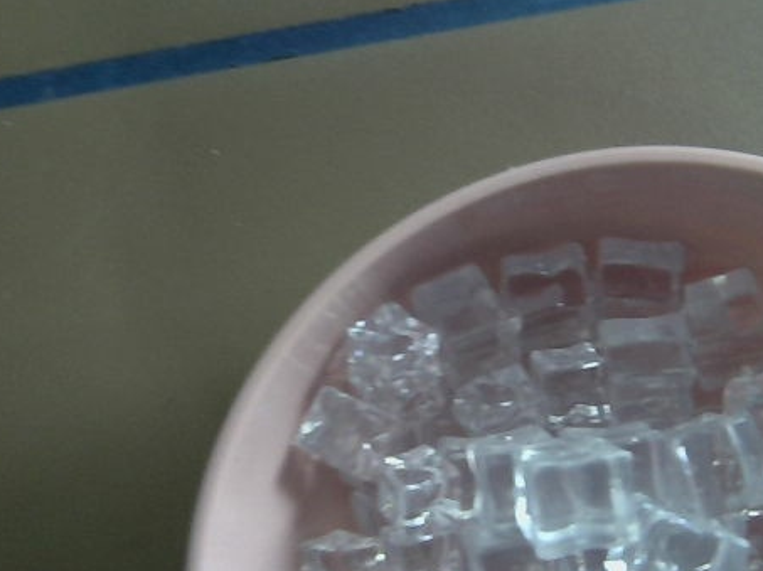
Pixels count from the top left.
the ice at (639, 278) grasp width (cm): 2.2
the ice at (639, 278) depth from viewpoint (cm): 21.2
